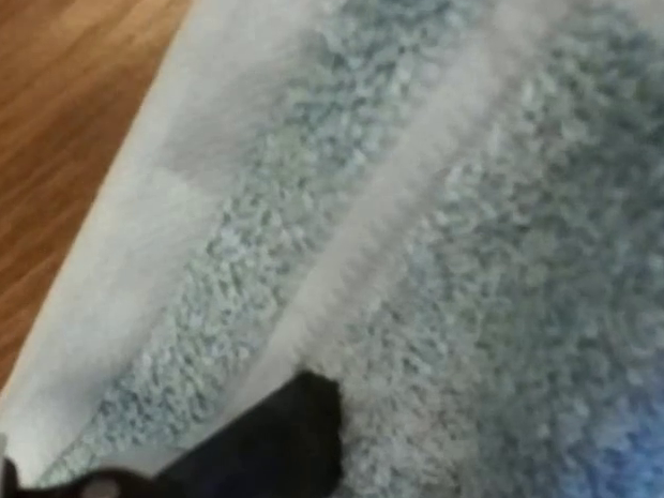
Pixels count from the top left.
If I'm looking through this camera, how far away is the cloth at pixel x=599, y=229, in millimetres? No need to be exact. Approximately 118 mm
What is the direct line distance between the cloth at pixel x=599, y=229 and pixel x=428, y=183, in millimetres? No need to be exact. Approximately 27 mm
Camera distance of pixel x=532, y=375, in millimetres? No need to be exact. Approximately 127 mm
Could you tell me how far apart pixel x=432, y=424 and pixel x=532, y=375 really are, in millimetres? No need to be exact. Approximately 20 mm
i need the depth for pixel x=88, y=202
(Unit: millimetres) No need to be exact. Approximately 137 mm
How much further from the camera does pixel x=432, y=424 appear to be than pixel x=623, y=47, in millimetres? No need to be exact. Approximately 25 mm
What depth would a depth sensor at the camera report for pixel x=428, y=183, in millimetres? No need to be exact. Approximately 123 mm
